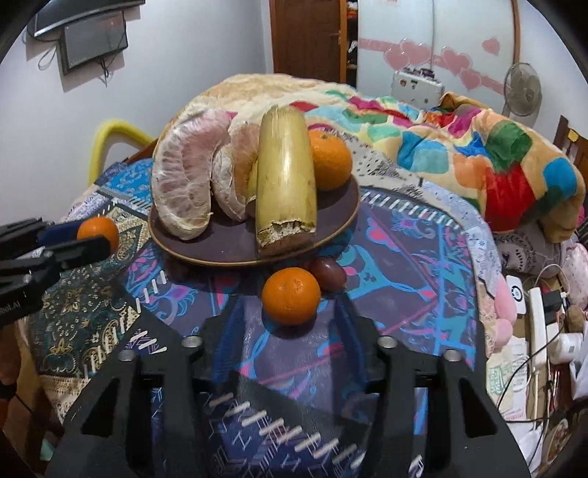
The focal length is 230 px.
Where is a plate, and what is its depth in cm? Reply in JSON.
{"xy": [227, 243], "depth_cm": 16.7}
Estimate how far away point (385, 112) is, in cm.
66.0
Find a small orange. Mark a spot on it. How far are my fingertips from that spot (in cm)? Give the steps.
Where the fingertips would meet: pixel (289, 306), depth ~ 12.9 cm
Small orange: pixel (290, 294), depth ~ 11.7 cm
Ahead = object depth - fingertip depth = 11.7 - 12.9 = -1.2 cm
Right of the fingertips ~ 0.1 cm
Down from the fingertips ~ -1.0 cm
Distance = sqrt(ahead**2 + right**2 + down**2) = sqrt((-1.2)**2 + 0.1**2 + (-1.0)**2) = 1.6 cm
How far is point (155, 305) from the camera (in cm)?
13.7
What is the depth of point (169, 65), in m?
1.034
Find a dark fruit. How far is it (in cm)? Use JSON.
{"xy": [329, 274], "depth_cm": 13.8}
